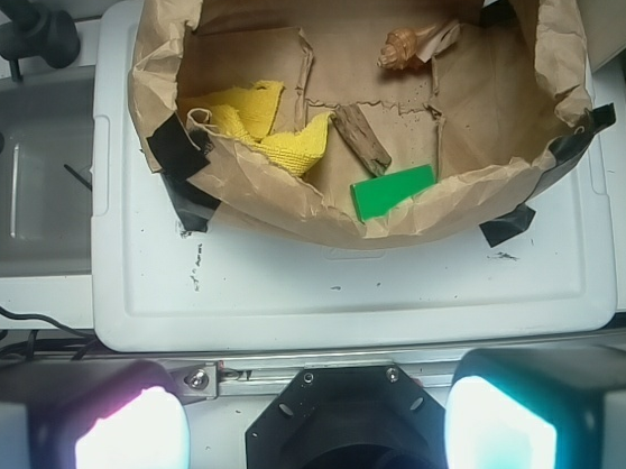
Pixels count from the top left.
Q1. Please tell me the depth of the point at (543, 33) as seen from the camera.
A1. 7.5 inches

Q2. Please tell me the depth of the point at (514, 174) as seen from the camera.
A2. 6.5 inches

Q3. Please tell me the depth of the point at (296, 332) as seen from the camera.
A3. 11.0 inches

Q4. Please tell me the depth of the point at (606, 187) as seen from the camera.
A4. 11.4 inches

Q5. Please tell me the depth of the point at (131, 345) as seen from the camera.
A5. 11.0 inches

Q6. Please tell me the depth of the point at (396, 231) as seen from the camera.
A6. 6.4 inches

